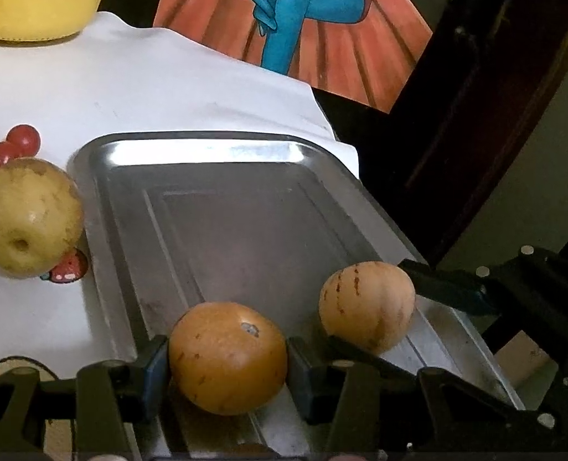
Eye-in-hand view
3D distance between the yellow bowl seen at (41, 2) and the steel tray seen at (224, 149) (cm) ... 26
the spot at (471, 224) z-depth (cm) ... 85
depth of the round orange fruit seen at (218, 345) (cm) ... 13
depth reading for the yellow bowl seen at (41, 2) (cm) ... 32
farther item, the spot at (323, 373) vs the steel tray seen at (224, 149) ... steel tray seen at (224, 149)
